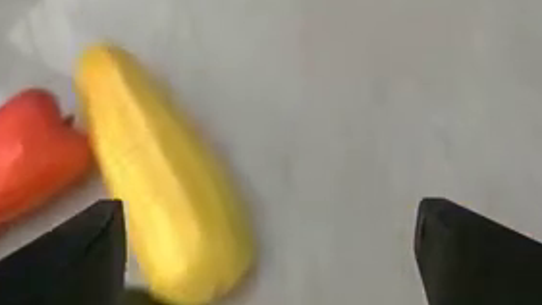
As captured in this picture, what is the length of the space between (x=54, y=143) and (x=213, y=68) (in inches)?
3.31

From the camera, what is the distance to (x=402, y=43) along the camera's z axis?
0.281m

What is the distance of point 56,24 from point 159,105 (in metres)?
0.091

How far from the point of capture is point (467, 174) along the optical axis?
256 millimetres

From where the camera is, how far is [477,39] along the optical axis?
281 mm

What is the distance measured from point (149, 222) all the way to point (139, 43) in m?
0.105

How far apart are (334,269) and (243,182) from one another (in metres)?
0.050

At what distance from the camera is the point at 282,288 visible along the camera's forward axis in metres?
0.239

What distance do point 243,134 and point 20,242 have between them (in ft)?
0.335

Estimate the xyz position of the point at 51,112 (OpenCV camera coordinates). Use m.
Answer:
(-0.083, -0.015, 0.227)

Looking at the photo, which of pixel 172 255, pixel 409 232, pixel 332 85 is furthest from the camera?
pixel 332 85

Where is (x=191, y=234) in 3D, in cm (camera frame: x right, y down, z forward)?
(-2.8, 2.8, 21.3)

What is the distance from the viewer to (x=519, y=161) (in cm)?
25.8

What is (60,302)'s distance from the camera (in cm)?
7.3

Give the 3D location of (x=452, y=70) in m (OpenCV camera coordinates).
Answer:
(0.077, -0.036, 0.275)

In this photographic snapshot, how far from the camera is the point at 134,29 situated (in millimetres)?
289

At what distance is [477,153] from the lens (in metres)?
0.259

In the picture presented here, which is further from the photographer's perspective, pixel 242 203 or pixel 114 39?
pixel 114 39

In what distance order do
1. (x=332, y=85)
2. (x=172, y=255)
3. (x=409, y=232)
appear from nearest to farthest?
(x=172, y=255) → (x=409, y=232) → (x=332, y=85)

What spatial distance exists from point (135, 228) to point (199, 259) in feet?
0.082

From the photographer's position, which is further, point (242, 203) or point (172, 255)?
point (242, 203)

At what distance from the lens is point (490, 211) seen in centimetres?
25.0

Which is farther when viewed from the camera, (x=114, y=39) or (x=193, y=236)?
(x=114, y=39)
